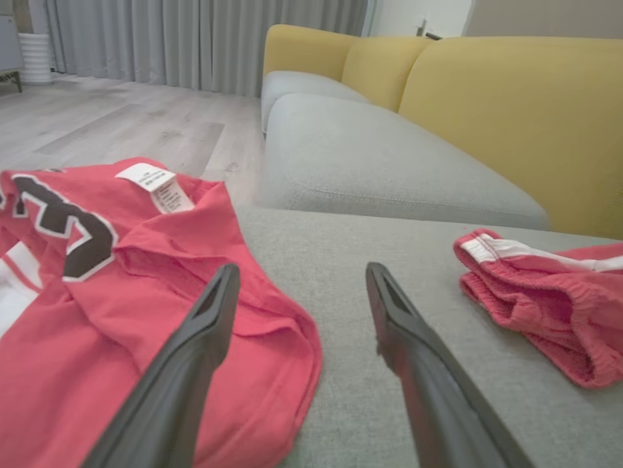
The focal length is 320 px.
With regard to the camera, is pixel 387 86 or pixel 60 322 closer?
pixel 60 322

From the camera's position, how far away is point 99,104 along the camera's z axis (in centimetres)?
213.7

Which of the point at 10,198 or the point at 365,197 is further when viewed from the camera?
the point at 365,197

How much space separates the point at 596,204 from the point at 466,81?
24.69 inches

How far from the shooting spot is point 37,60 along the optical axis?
2.306 meters

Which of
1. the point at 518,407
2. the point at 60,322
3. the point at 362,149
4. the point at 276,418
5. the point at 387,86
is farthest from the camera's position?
the point at 387,86

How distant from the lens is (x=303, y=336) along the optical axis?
0.170m

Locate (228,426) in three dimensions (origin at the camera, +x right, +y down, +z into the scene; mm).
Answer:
(-31, 71, 112)

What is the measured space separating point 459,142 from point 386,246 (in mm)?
907

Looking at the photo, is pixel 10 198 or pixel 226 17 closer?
pixel 10 198

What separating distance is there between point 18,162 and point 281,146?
1169 millimetres

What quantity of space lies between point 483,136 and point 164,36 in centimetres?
322.4

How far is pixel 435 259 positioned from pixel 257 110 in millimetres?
2743

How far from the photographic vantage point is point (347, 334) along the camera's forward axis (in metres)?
0.196

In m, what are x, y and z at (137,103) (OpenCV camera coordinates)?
(-1.314, -0.989, 2.363)

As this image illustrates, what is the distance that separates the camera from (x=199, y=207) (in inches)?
8.74

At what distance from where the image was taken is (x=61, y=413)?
0.385ft

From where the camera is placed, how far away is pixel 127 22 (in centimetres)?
289.8

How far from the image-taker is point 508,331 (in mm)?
221

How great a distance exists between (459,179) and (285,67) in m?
2.328

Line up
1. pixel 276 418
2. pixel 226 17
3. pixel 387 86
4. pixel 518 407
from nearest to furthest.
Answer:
1. pixel 276 418
2. pixel 518 407
3. pixel 387 86
4. pixel 226 17

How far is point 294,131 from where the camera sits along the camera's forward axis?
0.804m

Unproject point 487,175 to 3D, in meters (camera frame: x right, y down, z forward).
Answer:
(0.386, -0.129, 0.708)
